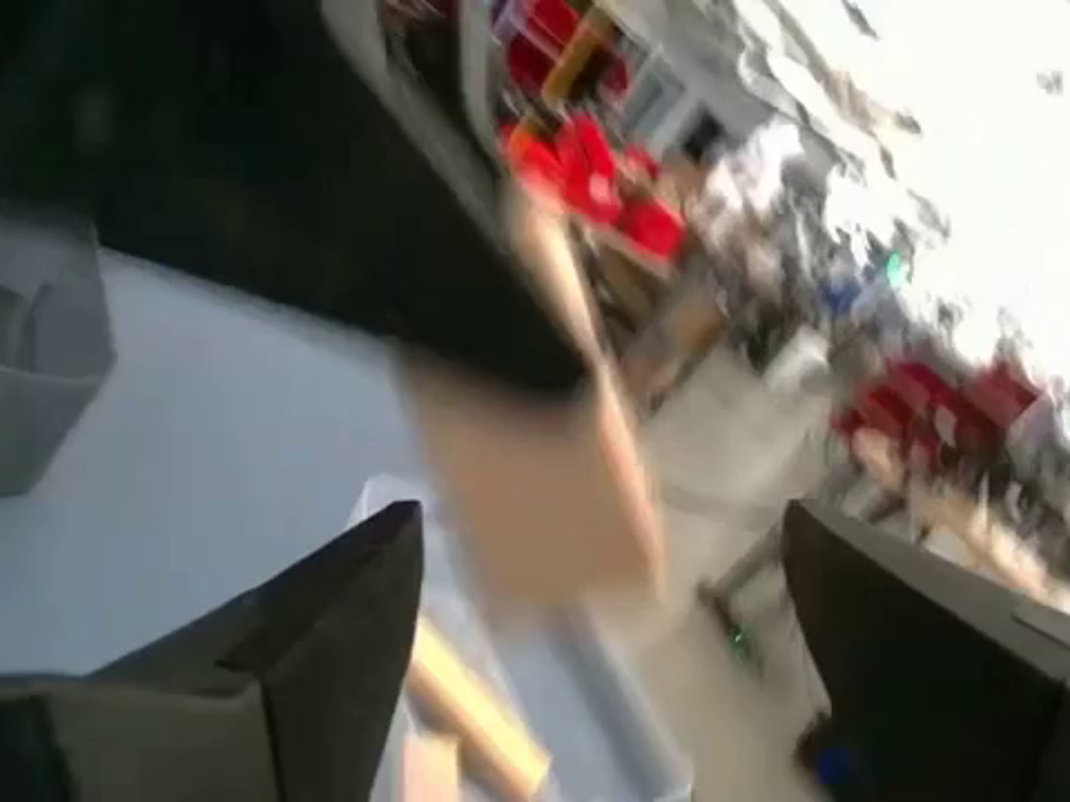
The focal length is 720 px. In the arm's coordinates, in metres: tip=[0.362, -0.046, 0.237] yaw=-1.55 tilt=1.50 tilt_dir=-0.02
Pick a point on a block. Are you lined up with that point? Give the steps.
Block: at (551, 502)
Going straight down, the gripper lands at: (602, 525)
Gap right in the picture ≈ -0.009 m
Gap up in the picture ≈ -0.001 m
Picture right, in the arm's axes = (cos(yaw), sin(yaw)) = (cos(-1.55), sin(-1.55)) = (0.021, -1.000)
Picture up, in the arm's axes = (-sin(yaw), cos(yaw)) = (1.000, 0.021)
Move = gap right · picture right + gap up · picture up = -0.009 · (0.021, -1.000) + (-0.001) · (1.000, 0.021) = (-0.001, 0.009) m
Target = tip + move = (0.362, -0.046) + (-0.001, 0.009) = (0.361, -0.037) m
Distance to move = √((-0.001)² + 0.009²) = 0.009 m
Lined up (within 0.02 m)? 0.009 < 0.02, so yes
